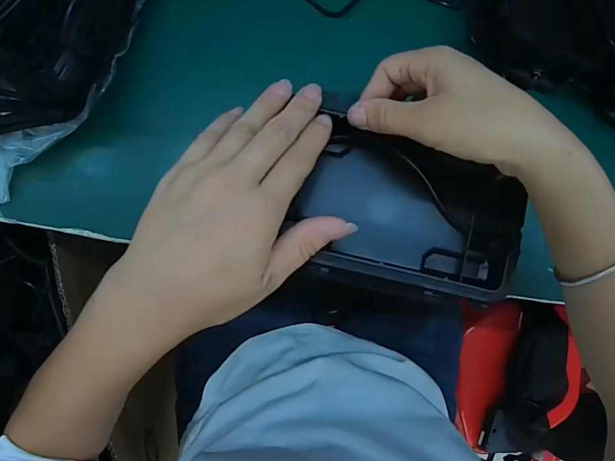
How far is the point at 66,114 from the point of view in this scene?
0.795ft

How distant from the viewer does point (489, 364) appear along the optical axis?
609mm

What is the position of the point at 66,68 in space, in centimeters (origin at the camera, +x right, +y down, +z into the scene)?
(-16.1, -11.0, 22.5)

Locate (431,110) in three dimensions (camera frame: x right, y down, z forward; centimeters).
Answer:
(6.7, -6.6, 20.8)

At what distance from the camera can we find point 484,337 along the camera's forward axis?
24.20 inches

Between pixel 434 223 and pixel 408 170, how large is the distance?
0.135ft

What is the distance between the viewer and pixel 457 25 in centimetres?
31.9

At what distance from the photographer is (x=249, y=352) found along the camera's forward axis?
0.44m

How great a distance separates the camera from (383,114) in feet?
0.76

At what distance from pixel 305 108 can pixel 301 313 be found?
11.83 inches

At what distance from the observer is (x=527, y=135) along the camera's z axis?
0.18m

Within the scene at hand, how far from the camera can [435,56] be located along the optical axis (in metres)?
0.21

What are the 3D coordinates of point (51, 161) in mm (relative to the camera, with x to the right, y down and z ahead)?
(-205, -58, 278)

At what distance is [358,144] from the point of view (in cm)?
28.3
